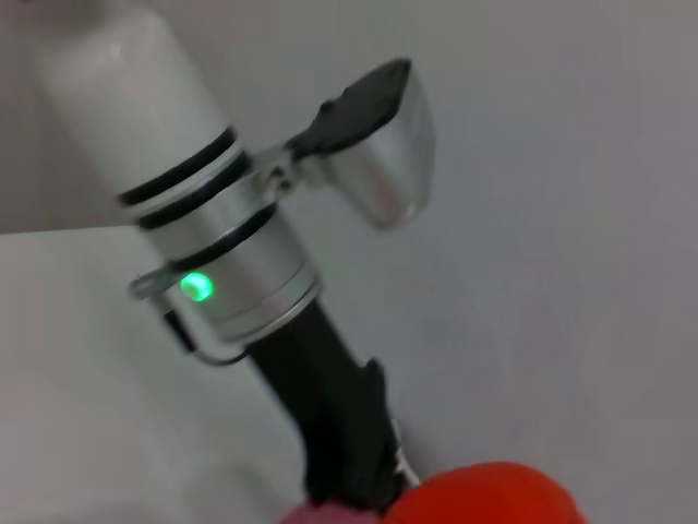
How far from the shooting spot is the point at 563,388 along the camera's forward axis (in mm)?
483

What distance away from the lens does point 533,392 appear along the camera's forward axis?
50.3 centimetres

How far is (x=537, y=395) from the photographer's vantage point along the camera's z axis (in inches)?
19.76

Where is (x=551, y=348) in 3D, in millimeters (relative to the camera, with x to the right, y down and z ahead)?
(142, 62, 484)

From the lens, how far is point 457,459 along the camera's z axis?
57.9cm

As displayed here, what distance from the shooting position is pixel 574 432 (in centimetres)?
48.5

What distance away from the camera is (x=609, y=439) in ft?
1.537

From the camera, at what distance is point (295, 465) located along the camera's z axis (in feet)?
1.839

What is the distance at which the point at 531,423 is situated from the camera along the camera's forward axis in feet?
1.673

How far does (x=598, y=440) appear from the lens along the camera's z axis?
18.65 inches
